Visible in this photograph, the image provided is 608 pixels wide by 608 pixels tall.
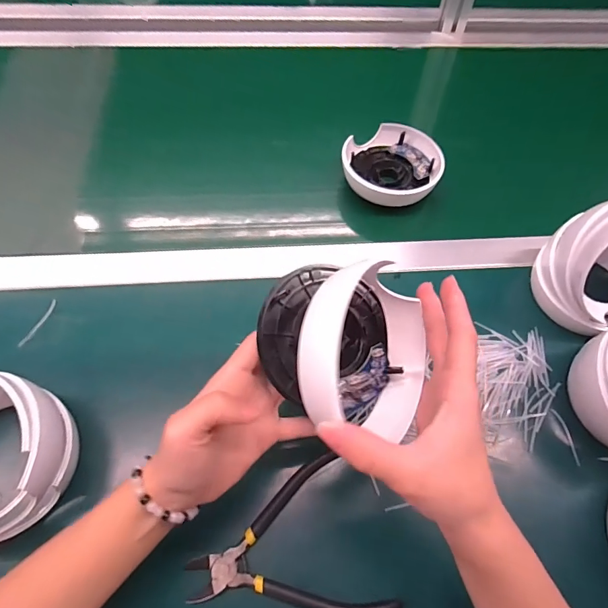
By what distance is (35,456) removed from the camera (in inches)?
10.75

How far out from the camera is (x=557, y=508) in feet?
1.193

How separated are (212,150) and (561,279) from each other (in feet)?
1.674

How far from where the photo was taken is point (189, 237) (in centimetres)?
46.0

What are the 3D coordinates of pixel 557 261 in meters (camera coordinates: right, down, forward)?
(0.243, -0.040, 0.364)

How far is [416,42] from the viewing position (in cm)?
70.2

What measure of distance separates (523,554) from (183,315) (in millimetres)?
330

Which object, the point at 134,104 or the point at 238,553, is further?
the point at 134,104

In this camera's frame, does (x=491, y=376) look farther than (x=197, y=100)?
No

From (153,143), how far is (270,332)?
455mm

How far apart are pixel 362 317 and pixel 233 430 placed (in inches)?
4.66

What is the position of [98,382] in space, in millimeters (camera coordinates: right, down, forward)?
(-181, 71, 361)

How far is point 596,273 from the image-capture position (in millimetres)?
422

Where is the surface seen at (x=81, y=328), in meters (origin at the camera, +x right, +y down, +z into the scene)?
(-0.208, 0.024, 0.386)

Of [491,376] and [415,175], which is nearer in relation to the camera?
[491,376]

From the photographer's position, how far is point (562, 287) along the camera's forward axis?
0.360 metres

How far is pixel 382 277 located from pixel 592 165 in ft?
4.787

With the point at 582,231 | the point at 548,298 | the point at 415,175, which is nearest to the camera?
the point at 582,231

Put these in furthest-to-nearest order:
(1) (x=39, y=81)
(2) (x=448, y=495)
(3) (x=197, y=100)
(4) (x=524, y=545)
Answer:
(3) (x=197, y=100) > (1) (x=39, y=81) > (4) (x=524, y=545) > (2) (x=448, y=495)

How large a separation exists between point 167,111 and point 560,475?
0.709m

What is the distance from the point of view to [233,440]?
0.248 metres

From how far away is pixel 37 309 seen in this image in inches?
15.72

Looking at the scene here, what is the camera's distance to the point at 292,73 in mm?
730
